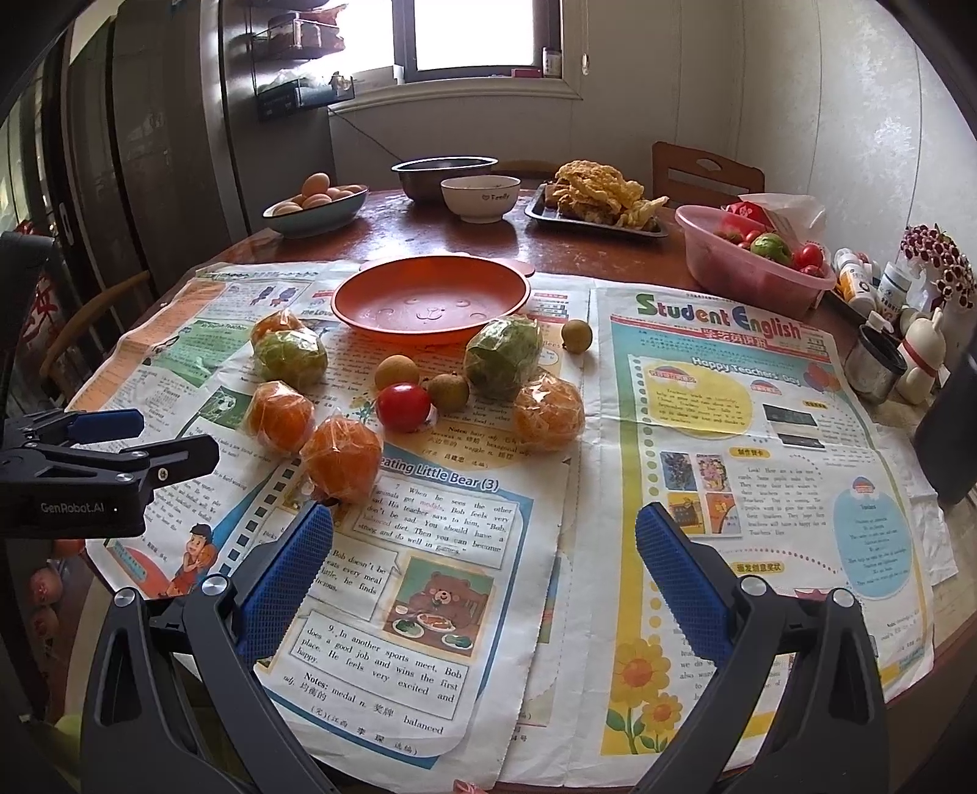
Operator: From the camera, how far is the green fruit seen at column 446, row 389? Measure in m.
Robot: 0.207 m
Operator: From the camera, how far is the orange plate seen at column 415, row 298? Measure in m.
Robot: 0.316 m
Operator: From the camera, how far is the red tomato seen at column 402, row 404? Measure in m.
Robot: 0.197 m
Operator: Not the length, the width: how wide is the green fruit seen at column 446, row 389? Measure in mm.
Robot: 23 mm
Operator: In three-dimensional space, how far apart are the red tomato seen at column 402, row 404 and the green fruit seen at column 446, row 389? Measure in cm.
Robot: 2.6 cm
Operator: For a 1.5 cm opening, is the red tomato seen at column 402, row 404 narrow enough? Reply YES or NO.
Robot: NO
